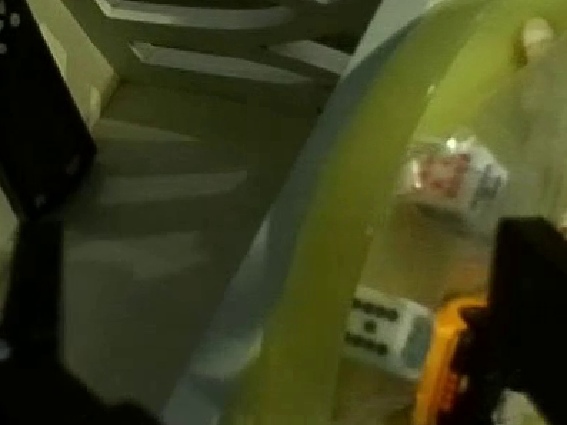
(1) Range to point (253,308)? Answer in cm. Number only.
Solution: 21.9
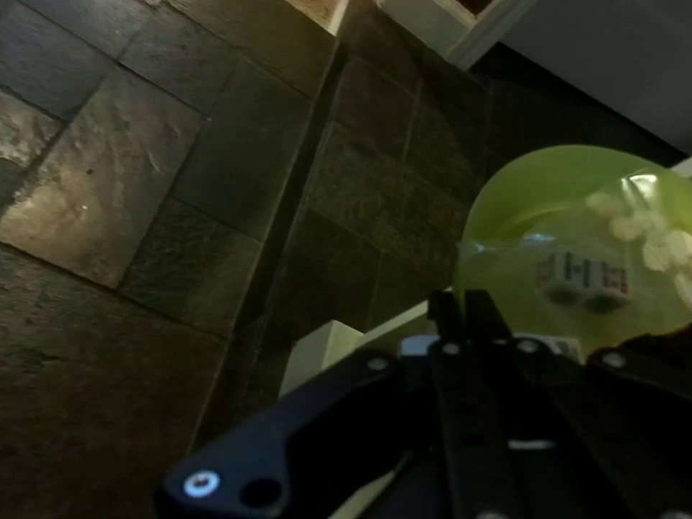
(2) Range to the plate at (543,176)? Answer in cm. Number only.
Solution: 20.1
